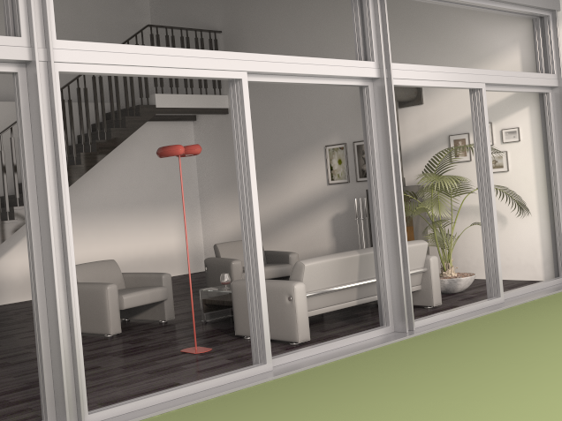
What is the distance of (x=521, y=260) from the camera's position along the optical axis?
9.62 m

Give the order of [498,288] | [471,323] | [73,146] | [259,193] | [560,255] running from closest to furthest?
[471,323]
[498,288]
[560,255]
[73,146]
[259,193]

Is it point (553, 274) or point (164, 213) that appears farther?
point (164, 213)

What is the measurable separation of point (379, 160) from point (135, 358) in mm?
2709

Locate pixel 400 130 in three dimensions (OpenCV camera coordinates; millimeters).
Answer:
(1612, -1089, 10708)

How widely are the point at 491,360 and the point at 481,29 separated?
5.30m

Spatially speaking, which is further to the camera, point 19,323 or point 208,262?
point 208,262

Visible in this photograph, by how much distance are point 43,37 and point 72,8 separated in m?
9.43

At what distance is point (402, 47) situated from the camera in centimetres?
1057

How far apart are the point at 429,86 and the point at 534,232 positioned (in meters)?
3.06

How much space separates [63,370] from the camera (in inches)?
178

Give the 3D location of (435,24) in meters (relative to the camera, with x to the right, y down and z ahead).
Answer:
(1.98, -2.40, 10.18)

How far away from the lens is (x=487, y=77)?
314 inches

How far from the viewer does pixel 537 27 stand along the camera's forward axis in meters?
9.07

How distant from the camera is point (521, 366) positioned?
5452mm

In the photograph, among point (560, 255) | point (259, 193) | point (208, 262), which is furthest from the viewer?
point (259, 193)

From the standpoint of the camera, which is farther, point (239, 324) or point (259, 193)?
point (259, 193)

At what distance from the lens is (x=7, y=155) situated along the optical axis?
11400mm

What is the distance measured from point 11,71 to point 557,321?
4.96m

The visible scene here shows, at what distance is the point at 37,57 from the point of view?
448 centimetres

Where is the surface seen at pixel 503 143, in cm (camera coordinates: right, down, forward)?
(267, -81, 966)

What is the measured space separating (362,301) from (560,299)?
2.10 m

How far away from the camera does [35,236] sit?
4568mm
